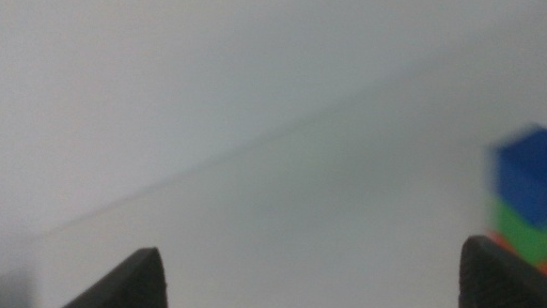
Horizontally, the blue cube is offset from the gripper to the right.
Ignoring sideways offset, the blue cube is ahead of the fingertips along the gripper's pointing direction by 22 centimetres.
